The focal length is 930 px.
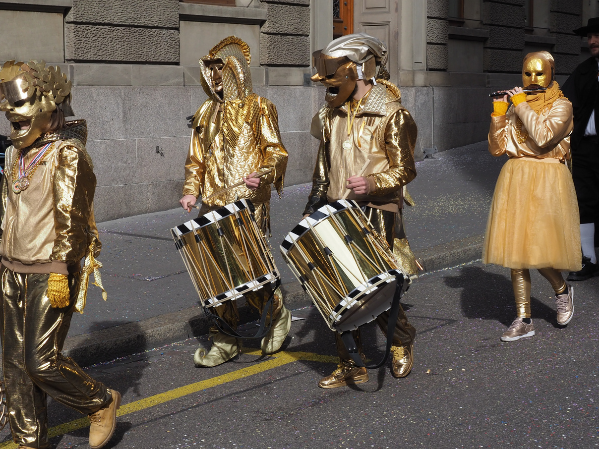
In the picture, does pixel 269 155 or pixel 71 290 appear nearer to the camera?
pixel 71 290

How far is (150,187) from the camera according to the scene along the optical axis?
35.4ft

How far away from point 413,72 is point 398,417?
37.8ft

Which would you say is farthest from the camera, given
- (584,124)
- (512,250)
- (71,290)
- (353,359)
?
(584,124)

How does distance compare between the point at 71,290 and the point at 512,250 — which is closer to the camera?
the point at 71,290

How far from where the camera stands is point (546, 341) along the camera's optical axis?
602cm

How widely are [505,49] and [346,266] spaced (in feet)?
47.1

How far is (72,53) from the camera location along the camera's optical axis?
33.3 ft

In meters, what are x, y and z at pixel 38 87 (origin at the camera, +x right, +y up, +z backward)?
(-1.10, 0.58, -3.90)

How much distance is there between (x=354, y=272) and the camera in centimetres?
459

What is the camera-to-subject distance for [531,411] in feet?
15.3

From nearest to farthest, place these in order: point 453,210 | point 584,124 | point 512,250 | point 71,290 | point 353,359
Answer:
point 71,290 → point 353,359 → point 512,250 → point 584,124 → point 453,210

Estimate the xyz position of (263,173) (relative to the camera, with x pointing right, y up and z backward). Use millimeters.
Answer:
(-214, 305, -5494)

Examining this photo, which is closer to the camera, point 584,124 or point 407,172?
point 407,172

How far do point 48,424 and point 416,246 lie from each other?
488 centimetres

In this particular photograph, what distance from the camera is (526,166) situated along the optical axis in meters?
6.15

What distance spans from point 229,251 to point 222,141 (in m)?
0.89

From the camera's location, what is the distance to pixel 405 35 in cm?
1554

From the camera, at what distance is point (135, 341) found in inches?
233

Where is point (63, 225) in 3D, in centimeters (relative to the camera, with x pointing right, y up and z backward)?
(-99, -1, -389)

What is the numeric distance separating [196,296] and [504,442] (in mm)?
3304

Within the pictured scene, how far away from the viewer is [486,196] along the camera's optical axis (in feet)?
39.1

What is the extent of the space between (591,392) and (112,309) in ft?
10.9
